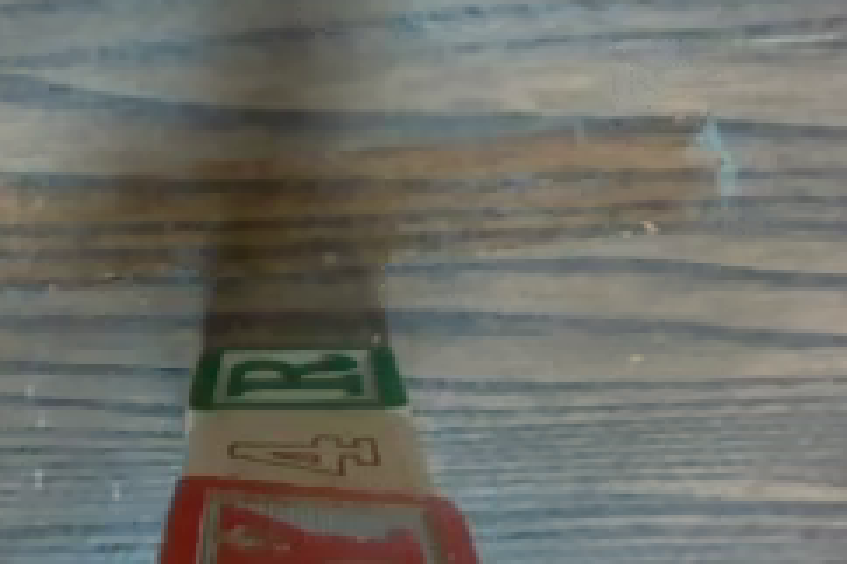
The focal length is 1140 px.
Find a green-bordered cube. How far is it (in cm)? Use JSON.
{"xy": [292, 380], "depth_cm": 16.3}
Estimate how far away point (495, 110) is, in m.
0.170
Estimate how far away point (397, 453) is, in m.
0.137
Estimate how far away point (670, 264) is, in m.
0.176
